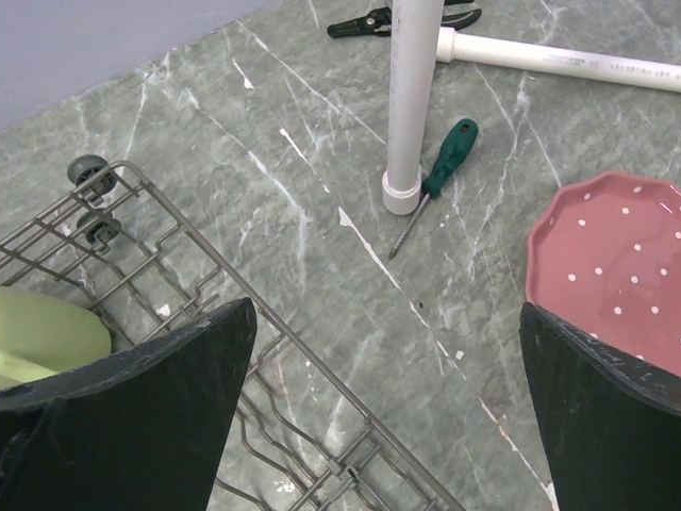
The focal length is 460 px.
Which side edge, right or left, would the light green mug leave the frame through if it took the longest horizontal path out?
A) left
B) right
B)
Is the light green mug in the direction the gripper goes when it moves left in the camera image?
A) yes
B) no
A)
